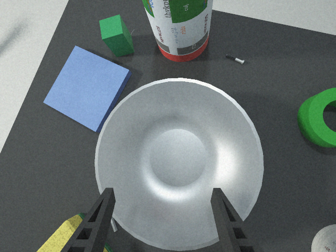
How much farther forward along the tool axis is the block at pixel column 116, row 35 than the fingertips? around 13.5cm
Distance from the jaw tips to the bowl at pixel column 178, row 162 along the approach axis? around 6.7cm
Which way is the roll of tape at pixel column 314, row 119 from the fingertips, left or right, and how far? right by 14.0cm
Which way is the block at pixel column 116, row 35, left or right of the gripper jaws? left
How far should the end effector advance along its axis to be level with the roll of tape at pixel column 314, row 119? around 6.4cm
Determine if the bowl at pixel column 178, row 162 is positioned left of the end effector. no
